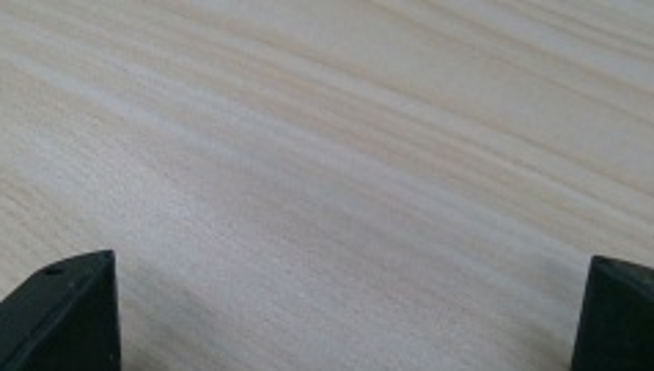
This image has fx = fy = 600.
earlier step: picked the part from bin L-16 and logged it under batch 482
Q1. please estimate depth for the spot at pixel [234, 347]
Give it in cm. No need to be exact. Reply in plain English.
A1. I'd say 10 cm.

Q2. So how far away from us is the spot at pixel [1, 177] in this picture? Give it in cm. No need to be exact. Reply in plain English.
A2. Somewhere near 12 cm.

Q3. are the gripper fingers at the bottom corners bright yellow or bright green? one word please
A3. black

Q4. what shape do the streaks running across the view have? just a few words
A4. long, thin diagonal lines

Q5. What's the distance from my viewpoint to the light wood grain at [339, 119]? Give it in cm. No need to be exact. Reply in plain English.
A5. The light wood grain at [339, 119] sits about 13 cm away.

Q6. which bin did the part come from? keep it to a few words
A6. bin L-16

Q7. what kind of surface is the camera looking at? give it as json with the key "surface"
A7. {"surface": "light wood grain"}

